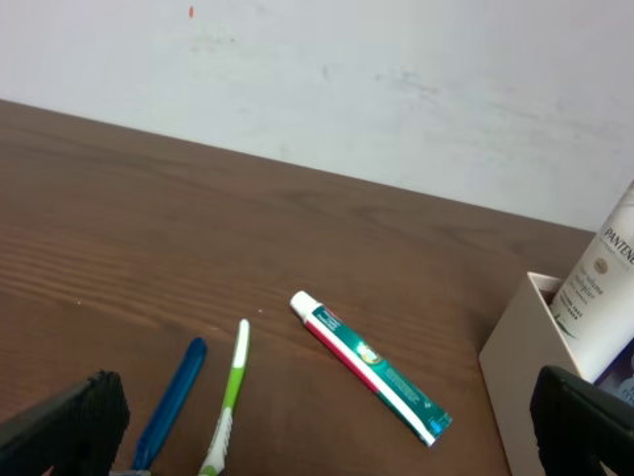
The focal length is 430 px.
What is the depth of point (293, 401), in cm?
28.6
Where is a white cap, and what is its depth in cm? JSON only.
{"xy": [303, 303], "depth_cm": 34.1}
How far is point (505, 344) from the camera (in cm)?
31.7
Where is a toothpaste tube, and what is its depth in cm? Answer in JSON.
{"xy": [419, 411], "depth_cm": 28.6}
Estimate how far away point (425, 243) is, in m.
0.499
